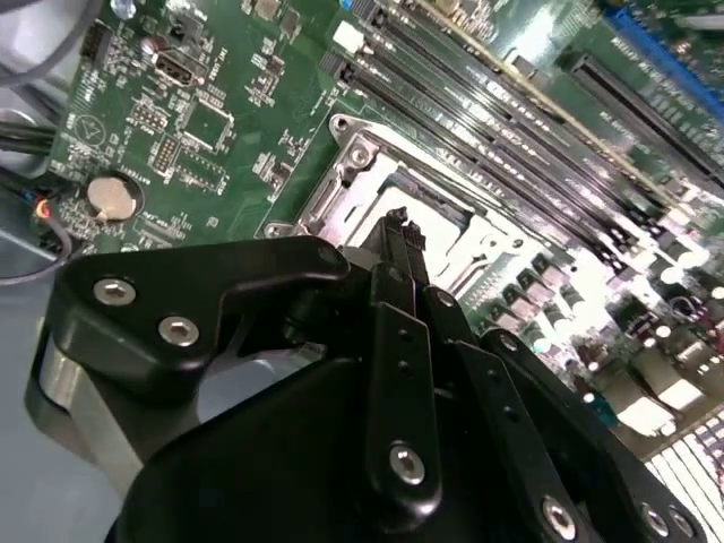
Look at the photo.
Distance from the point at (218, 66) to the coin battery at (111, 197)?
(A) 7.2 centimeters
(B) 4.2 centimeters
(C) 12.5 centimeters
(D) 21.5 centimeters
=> (A)
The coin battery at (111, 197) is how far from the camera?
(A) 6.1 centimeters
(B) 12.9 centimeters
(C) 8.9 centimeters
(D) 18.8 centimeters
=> (D)
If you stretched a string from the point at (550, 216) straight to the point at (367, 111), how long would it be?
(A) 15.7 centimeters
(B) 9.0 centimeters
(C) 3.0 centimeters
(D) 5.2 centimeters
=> (B)
